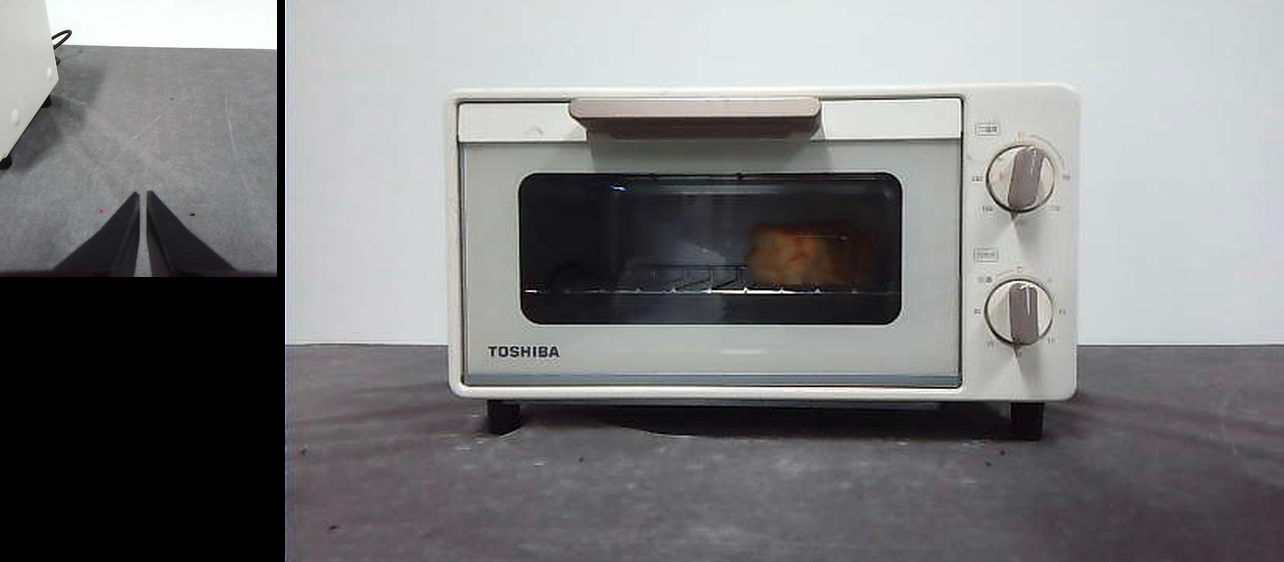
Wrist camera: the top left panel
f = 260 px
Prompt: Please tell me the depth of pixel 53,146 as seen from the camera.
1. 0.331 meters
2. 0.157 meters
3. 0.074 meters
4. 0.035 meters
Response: 1. 0.331 meters

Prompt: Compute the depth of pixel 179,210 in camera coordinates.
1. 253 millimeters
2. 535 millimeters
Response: 1. 253 millimeters

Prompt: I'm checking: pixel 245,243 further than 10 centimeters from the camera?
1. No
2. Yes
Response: 2. Yes

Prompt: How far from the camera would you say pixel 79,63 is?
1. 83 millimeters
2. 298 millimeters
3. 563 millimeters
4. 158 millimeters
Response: 3. 563 millimeters

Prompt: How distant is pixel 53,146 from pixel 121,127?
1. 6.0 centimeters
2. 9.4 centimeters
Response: 2. 9.4 centimeters

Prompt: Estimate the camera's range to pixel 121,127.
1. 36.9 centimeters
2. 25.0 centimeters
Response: 1. 36.9 centimeters

